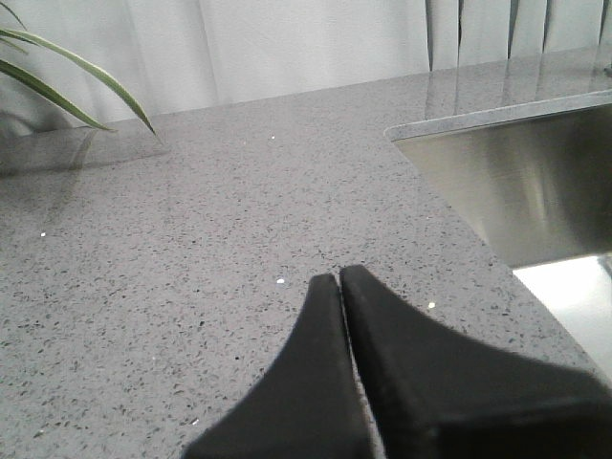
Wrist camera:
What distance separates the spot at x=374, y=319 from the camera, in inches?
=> Approximately 3.3in
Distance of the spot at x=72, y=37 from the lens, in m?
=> Approximately 0.553m
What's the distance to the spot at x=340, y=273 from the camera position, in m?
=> Approximately 0.118m
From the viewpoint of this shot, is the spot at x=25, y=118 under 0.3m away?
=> Nope
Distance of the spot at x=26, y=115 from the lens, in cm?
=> Approximately 60.4cm
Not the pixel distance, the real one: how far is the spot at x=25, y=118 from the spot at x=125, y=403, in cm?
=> Approximately 51.8cm
